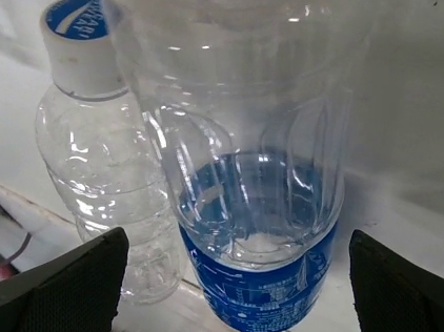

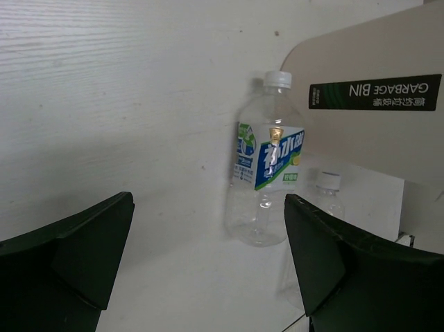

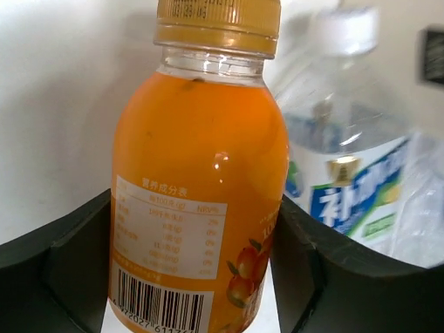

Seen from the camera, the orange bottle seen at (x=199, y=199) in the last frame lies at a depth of 3.8 in.
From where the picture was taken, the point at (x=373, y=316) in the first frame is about 4.3 in away.
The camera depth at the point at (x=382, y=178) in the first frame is 6.3 in.
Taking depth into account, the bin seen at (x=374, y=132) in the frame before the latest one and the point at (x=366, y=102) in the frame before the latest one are 1.1 in apart.
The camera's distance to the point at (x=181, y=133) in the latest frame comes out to 3.8 in.
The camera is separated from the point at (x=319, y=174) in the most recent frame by 6.8 in.
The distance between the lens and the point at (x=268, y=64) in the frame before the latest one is 13.1 in.
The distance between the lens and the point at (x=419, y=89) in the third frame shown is 6.7 in.
